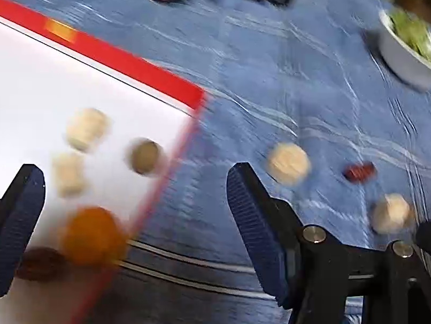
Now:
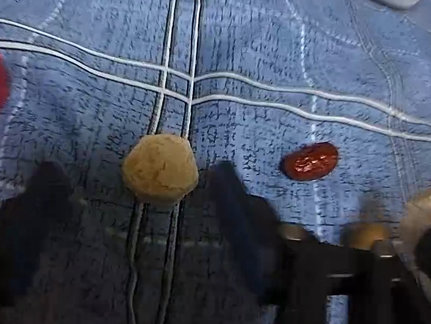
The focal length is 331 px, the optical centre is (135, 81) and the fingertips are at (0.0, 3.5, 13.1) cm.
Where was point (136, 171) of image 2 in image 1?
[278, 160]
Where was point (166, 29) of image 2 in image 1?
[281, 93]
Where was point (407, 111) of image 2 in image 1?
[418, 154]
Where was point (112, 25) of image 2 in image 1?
[251, 86]
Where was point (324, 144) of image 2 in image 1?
[367, 163]
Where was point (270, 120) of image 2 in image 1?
[338, 149]
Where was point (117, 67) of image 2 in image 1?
[258, 110]
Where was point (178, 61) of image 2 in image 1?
[290, 112]
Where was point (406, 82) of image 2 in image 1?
[420, 138]
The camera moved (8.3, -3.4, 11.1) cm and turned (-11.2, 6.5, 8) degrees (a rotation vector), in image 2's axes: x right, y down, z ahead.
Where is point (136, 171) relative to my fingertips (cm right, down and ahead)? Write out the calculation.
Match in image 1: (278, 160)
Lens distortion: too large to triangulate
Depth ≈ 12.3 cm
Right of the camera = (x − centre x) × depth / focal length = (136 − 135) × 12.3 / 331 = 0.0 cm
Down from the camera = (y − centre y) × depth / focal length = (171 − 81) × 12.3 / 331 = 3.3 cm
From the fingertips = (right, down, depth) − fingertips = (0.0, 3.3, 12.3) − (0.0, 3.5, 13.1) = (0.0, -0.2, -0.8) cm
If I closed now, would that point be between the fingertips? yes
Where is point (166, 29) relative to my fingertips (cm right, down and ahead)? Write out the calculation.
Match in image 1: (281, 93)
Lens distortion: too large to triangulate
Depth ≈ 19.1 cm
Right of the camera = (x − centre x) × depth / focal length = (166 − 135) × 19.1 / 331 = 1.8 cm
Down from the camera = (y − centre y) × depth / focal length = (29 − 81) × 19.1 / 331 = -3.0 cm
From the fingertips = (right, down, depth) − fingertips = (1.8, -3.0, 19.1) − (0.0, 3.5, 13.1) = (1.8, -6.5, 6.0) cm
If I closed now, would that point be between the fingertips? no
